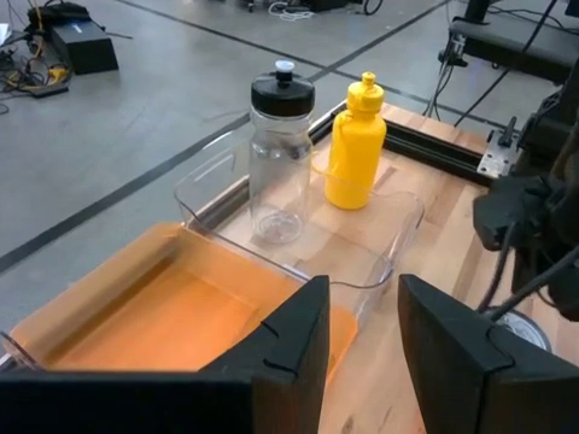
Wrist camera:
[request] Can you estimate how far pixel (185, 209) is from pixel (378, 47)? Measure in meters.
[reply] 3.693
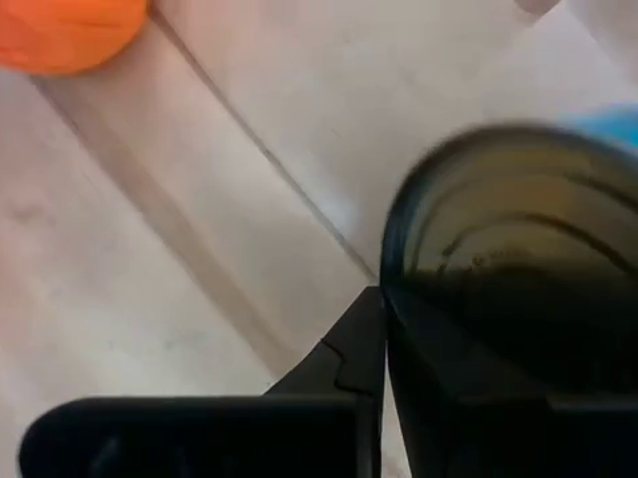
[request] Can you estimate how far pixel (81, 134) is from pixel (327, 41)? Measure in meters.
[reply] 0.082
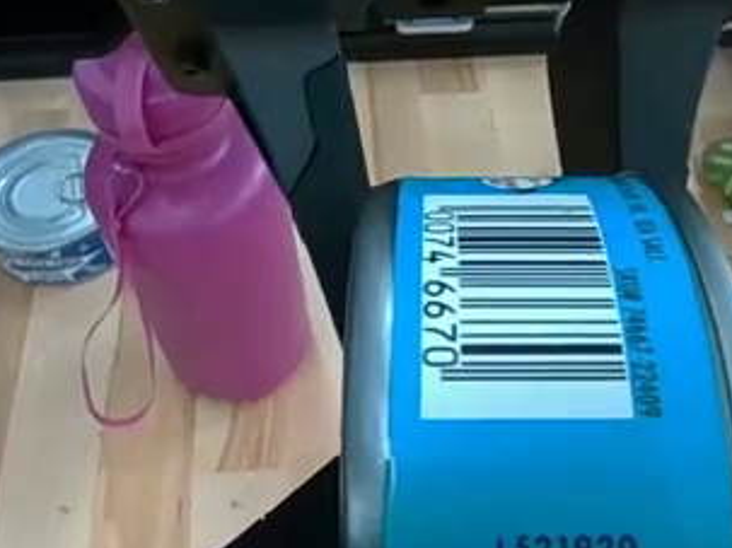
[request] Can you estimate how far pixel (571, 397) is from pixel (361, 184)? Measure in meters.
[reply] 0.057
